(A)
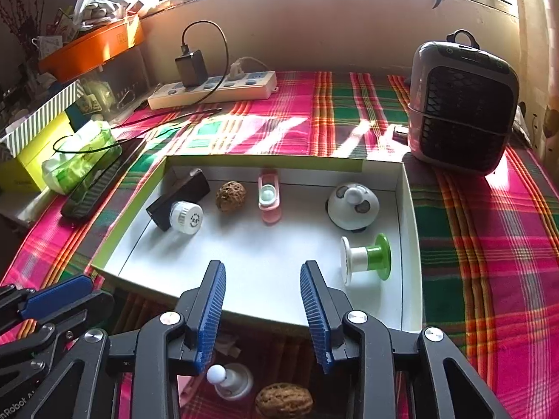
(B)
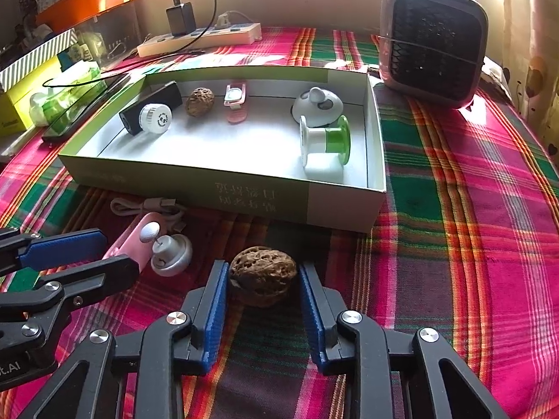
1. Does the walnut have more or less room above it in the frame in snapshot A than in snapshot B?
Less
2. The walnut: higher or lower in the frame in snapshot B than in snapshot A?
Lower
